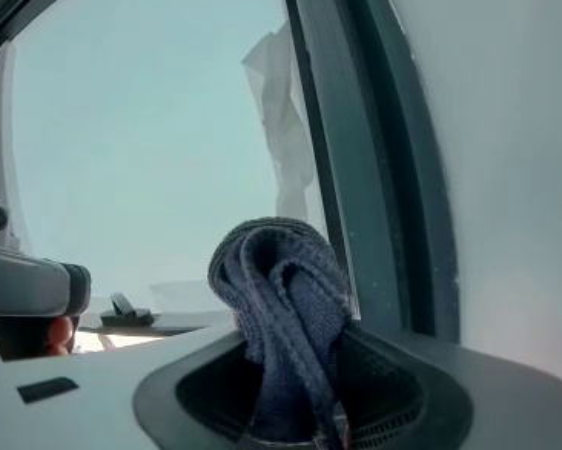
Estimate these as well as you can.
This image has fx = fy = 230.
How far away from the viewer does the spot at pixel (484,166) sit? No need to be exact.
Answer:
8 cm
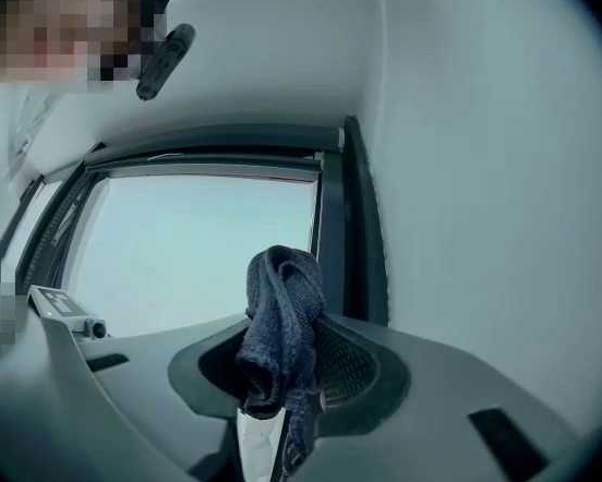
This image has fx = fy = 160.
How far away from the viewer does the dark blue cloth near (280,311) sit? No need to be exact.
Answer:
8 cm
